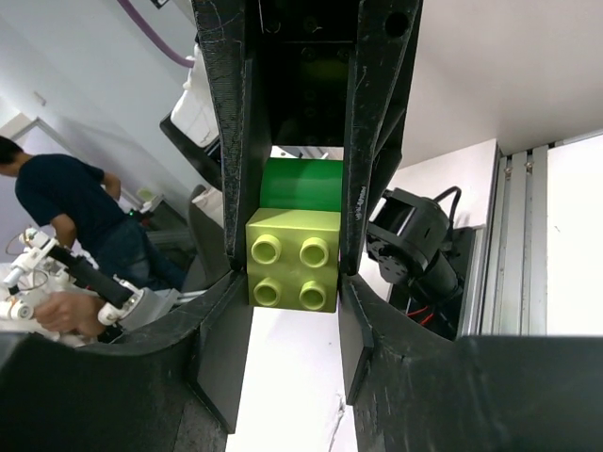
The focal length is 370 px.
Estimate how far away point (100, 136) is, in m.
2.568
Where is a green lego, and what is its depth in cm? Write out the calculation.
Position in the image: (292, 244)
Edge pixels: (289, 308), (294, 210)
Apparent size = √((294 − 289)² + (308 − 210)²) = 98 px
Real size ≈ 3.5 cm
Depth = focal length × real size ÷ apparent size = 370 × 3.5 ÷ 98 = 13.2 cm
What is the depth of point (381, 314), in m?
0.092
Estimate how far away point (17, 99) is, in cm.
252.6
